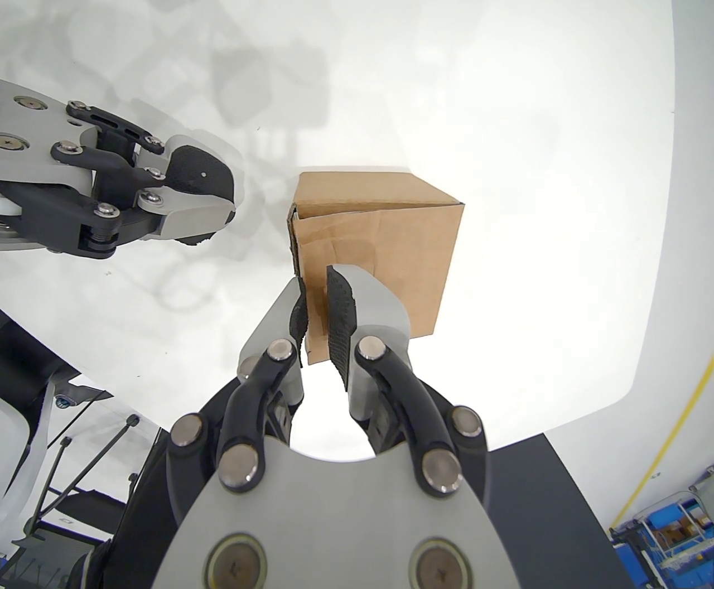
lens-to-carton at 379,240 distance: 12.1 centimetres.
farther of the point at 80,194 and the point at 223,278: The point at 223,278.
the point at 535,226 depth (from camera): 21.8 centimetres.
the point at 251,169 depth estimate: 18.1 centimetres.
